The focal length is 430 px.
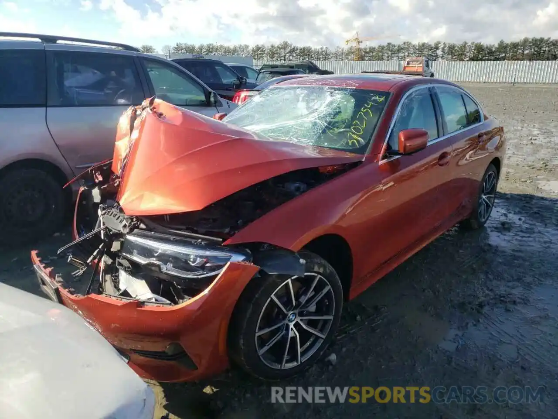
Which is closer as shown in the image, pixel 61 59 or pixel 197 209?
pixel 197 209

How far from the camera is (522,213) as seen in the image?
5531 millimetres

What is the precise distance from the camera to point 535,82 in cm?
3738

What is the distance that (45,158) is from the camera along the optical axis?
436 centimetres

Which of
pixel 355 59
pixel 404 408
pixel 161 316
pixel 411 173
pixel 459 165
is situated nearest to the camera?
pixel 161 316

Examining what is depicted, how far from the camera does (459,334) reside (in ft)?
10.2

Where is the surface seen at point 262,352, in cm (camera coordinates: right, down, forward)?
(-9, 80, 240)

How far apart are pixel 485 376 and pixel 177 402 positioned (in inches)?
75.3

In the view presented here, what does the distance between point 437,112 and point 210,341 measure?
3.04 metres

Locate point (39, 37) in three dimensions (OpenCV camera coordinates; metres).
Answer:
(-2.64, -1.89, 4.69)

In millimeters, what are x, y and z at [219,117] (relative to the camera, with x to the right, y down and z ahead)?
(-634, -978, 4543)

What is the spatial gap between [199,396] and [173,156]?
1.45 metres

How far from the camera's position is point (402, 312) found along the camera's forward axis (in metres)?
3.35

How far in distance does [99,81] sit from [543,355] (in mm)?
5048

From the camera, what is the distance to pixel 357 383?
8.60 feet

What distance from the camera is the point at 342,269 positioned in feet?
9.66

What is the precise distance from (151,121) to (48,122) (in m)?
2.08

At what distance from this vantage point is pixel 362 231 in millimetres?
2912

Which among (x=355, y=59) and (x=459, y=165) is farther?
(x=355, y=59)

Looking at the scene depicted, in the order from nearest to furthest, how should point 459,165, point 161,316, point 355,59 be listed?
point 161,316
point 459,165
point 355,59

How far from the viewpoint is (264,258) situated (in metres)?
2.30

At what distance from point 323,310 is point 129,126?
2.03m

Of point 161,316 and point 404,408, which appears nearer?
point 161,316
